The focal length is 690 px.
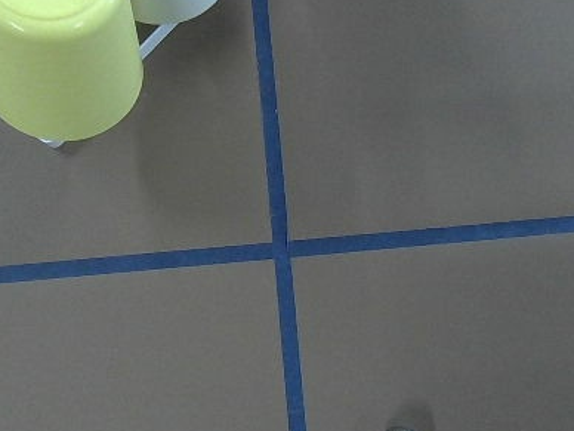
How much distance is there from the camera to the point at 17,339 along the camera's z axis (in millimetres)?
396

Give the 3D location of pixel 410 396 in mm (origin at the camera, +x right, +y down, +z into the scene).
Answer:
(71, 104, 395)

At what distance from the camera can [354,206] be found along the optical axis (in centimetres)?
40.8

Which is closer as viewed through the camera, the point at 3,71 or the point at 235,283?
the point at 3,71

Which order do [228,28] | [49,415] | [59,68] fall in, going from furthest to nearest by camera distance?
[228,28] > [49,415] > [59,68]

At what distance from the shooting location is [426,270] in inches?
15.89

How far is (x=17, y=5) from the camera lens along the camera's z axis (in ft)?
0.841

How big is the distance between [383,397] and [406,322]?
4.5 centimetres

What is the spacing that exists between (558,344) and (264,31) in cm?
25.5

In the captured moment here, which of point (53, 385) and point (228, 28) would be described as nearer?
point (53, 385)

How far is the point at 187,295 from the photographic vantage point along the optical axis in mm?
400

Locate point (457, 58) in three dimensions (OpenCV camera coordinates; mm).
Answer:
(104, -96, 419)

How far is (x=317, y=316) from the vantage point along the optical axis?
1.312ft

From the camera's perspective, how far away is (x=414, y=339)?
1.309ft

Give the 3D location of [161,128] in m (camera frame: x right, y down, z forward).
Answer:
(-0.074, -0.052, 0.411)

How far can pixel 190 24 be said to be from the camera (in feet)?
1.373

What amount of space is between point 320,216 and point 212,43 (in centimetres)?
12.4

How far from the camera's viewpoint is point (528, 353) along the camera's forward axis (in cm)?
39.9

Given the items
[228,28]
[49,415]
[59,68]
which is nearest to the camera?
[59,68]

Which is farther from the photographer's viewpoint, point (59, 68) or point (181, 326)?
point (181, 326)

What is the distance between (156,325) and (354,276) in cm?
11.8

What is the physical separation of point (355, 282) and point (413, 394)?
7.2 cm

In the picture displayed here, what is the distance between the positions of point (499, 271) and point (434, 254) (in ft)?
0.130
